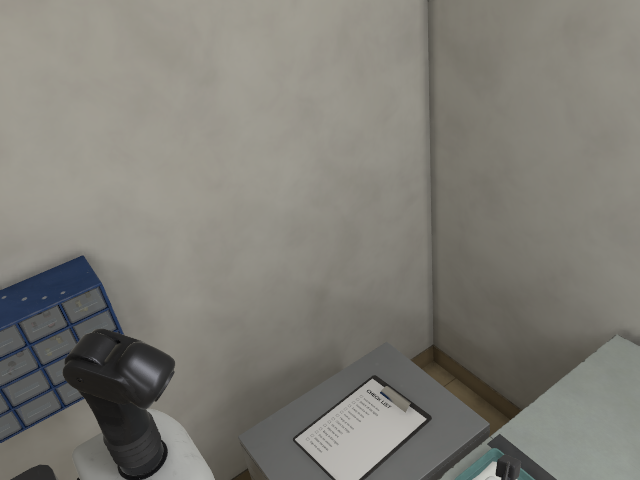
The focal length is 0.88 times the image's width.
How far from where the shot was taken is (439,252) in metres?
2.297

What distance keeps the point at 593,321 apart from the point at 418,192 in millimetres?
744

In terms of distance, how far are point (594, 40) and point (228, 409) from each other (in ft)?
5.267

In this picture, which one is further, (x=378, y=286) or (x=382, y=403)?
(x=378, y=286)

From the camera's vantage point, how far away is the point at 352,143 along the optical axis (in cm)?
185.3

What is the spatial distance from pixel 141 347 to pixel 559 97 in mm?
1337

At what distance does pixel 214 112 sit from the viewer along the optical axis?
1526 mm

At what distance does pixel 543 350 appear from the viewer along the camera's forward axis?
2.027m

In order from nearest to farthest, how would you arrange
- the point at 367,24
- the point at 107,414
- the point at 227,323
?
the point at 107,414 → the point at 367,24 → the point at 227,323

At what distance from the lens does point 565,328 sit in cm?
189.2

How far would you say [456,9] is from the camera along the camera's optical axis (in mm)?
1715

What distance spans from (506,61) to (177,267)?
112.5 centimetres

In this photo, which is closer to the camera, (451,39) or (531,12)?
(531,12)

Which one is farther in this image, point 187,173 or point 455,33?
point 455,33

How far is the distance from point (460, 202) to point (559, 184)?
0.441 meters

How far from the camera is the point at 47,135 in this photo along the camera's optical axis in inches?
51.47

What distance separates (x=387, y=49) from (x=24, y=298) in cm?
124.8

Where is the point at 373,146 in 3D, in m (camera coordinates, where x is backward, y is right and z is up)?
(-1.913, 0.180, 0.314)

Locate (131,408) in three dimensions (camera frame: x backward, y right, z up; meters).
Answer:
(-0.710, -0.235, -0.210)

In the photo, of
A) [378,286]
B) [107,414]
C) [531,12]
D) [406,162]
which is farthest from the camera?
[378,286]

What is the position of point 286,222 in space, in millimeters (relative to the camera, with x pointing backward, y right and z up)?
(-1826, -108, 56)

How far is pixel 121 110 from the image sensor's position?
54.40 inches

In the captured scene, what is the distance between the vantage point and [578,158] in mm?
1579
